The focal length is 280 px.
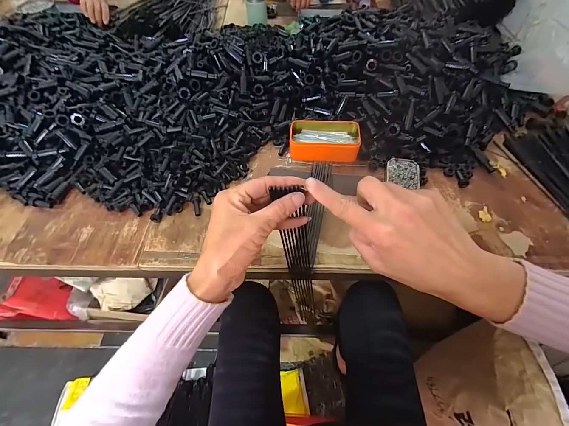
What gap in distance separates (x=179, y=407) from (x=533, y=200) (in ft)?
3.588

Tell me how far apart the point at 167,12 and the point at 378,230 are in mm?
957

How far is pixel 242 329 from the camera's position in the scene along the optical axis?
48.5 centimetres

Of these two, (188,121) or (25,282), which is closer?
(188,121)

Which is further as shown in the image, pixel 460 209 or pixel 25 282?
pixel 25 282

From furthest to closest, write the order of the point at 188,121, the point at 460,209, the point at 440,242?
the point at 188,121 > the point at 460,209 > the point at 440,242

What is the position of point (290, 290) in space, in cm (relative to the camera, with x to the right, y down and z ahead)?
(2.3, 30.8, 111.8)

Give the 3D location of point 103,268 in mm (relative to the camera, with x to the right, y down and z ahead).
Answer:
(-301, 92, 467)

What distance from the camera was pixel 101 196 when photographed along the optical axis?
1.736 ft

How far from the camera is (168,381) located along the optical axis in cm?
27.7

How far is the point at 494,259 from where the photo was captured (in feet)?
0.761

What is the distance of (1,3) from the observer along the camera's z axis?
3.372ft

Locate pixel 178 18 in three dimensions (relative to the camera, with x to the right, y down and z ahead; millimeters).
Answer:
(-314, -580, 838)

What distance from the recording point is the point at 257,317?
0.498 meters

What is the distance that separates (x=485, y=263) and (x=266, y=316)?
1.215 ft

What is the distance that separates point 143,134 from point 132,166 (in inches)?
2.62

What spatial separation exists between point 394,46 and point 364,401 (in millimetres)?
723

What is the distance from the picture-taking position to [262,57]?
0.656 meters

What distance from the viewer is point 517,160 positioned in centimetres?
56.0

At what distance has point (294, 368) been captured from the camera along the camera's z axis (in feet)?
3.256

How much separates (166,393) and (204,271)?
13.7cm

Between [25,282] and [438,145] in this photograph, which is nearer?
[438,145]

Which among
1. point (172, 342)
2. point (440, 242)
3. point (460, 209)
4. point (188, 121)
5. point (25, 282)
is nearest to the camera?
point (440, 242)
